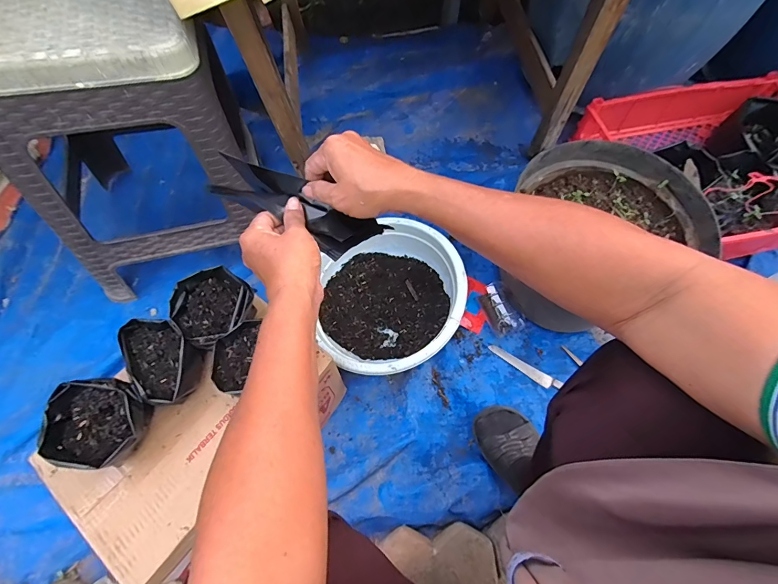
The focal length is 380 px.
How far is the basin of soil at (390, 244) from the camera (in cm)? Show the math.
Edge pixels: (391, 217), (391, 374)
Physical size ≈ 29.9 cm
Size in the image = 374 − 217 = 157 px
Distance from the camera = focal length × physical size ÷ size in the image = 380 × 29.9 ÷ 157 = 72.4 cm
